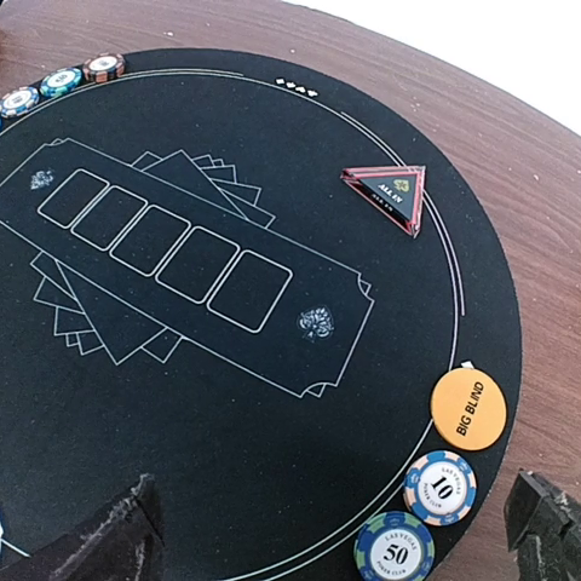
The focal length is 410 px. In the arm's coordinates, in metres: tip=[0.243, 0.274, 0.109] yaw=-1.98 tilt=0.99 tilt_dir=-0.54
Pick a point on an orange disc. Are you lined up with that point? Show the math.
Orange disc: pixel (467, 400)
Going straight down, the gripper lands at: (298, 512)
Error right in the picture ≈ 0.095 m
Error up in the picture ≈ 0.058 m
Picture right, in the arm's axes = (cos(yaw), sin(yaw)) = (cos(-1.98), sin(-1.98)) = (-0.398, -0.917)
Picture up, in the arm's axes = (-sin(yaw), cos(yaw)) = (0.917, -0.398)
Move = error right × picture right + error up × picture up = 0.095 × (-0.398, -0.917) + 0.058 × (0.917, -0.398) = (0.015, -0.110) m
Goal = tip + move = (0.243, 0.274) + (0.015, -0.110) = (0.258, 0.164) m
Distance to move = √(0.015² + (-0.110)²) = 0.111 m
Lined up (within 0.02 m)? 0.111 ≥ 0.02, so no
